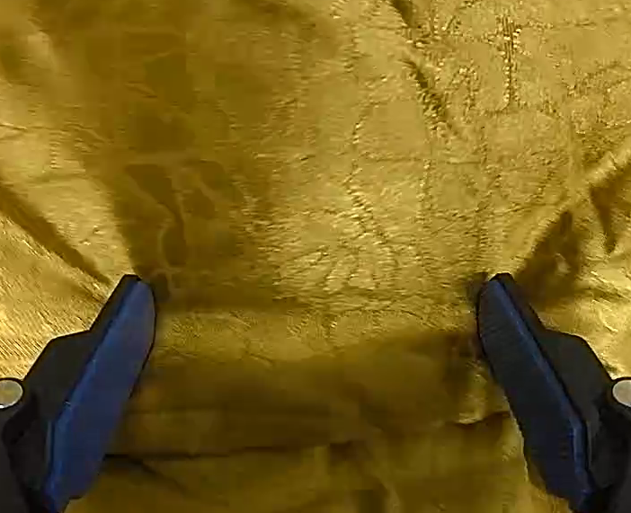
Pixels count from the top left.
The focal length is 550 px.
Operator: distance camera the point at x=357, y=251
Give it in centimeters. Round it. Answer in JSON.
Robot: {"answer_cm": 11}
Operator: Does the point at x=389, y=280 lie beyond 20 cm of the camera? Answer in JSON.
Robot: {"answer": false}
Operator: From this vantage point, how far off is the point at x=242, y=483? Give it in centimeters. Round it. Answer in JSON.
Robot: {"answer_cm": 12}
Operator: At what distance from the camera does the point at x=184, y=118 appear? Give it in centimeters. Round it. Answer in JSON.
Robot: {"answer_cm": 11}
